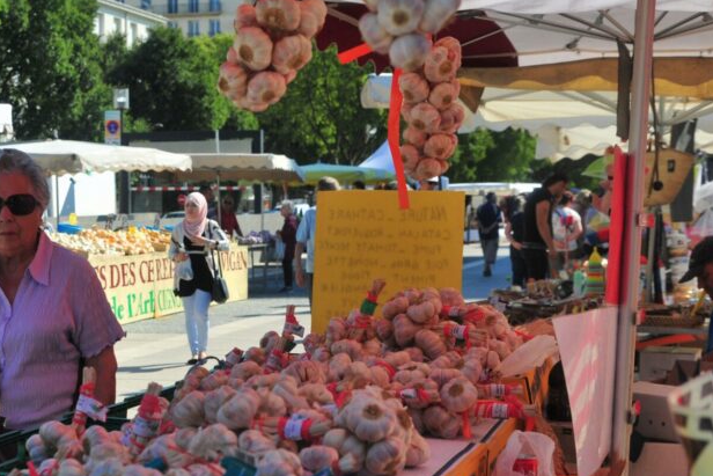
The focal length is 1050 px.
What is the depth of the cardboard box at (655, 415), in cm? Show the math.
Edges: (655, 383), (655, 441)
Real size ≈ 25.9 cm
Apparent size = 441 - 383 = 58 px
Depth = focal length * real size / apparent size = 1050 * 25.9 / 58 = 468.9 cm
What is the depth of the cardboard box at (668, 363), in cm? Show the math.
Edges: (636, 361), (700, 367)
Real size ≈ 38.9 cm
Apparent size = sqrt((700 - 636)^2 + (367 - 361)^2) = 64 px
Depth = focal length * real size / apparent size = 1050 * 38.9 / 64 = 638.2 cm
